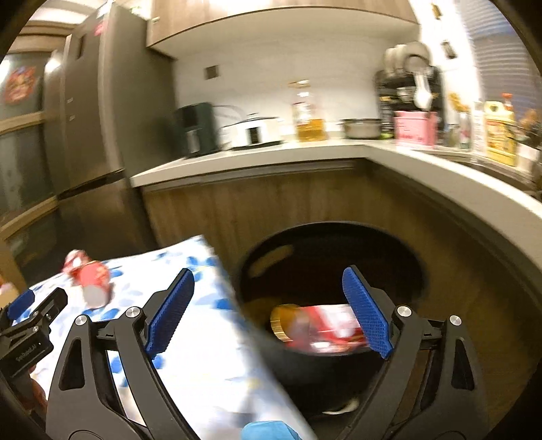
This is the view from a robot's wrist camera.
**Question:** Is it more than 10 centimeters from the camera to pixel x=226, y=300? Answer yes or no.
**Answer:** Yes

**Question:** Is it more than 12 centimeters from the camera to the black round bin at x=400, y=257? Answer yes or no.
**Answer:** Yes

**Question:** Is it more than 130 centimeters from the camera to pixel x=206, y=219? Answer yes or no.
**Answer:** No

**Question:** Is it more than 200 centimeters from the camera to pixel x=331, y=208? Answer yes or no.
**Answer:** No

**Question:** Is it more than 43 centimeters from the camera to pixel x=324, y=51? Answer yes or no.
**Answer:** Yes

